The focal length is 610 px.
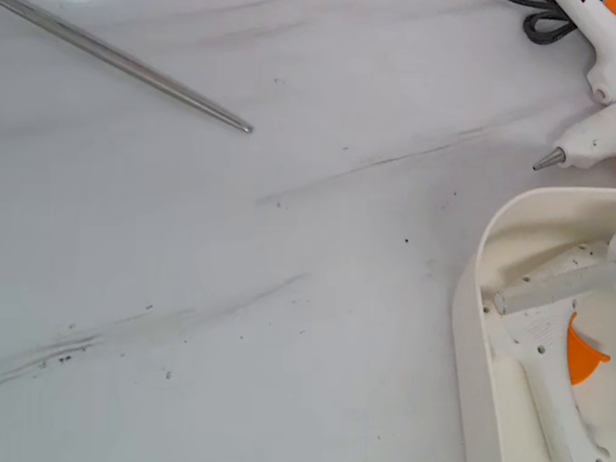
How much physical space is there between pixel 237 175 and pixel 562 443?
0.235 meters

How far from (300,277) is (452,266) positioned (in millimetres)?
90

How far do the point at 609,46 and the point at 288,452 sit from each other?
32.0 centimetres

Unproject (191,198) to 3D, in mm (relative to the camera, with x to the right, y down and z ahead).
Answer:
(-60, -18, 374)

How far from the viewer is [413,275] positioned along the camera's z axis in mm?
368

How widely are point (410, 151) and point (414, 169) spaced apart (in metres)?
0.012

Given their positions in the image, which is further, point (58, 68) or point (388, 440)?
point (58, 68)

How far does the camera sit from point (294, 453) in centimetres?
33.7

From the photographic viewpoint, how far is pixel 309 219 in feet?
1.228

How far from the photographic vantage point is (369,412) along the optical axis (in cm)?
34.4

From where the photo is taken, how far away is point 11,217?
36.5cm

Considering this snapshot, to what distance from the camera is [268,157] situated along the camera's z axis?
38.5 cm

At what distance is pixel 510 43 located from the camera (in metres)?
0.427

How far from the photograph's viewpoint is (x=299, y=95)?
399mm

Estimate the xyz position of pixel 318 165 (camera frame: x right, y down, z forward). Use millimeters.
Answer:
(9, -38, 385)

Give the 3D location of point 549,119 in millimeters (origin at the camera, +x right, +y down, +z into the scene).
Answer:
(172, -74, 408)

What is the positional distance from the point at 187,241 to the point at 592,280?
0.716ft

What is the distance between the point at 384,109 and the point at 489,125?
0.073 meters

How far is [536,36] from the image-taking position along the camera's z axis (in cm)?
42.1

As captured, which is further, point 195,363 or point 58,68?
point 58,68
